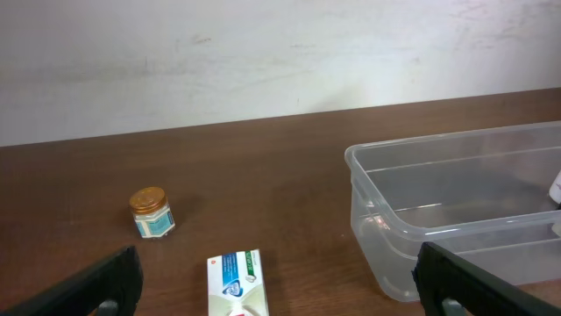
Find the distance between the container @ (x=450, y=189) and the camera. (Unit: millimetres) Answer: approximately 347 mm
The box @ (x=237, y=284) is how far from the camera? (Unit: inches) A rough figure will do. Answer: approximately 10 in
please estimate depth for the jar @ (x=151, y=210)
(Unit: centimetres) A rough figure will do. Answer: approximately 32 cm
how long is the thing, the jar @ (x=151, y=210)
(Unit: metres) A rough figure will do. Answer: approximately 0.06 m
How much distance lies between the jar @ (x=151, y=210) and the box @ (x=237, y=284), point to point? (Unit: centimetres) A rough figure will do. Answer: approximately 14 cm
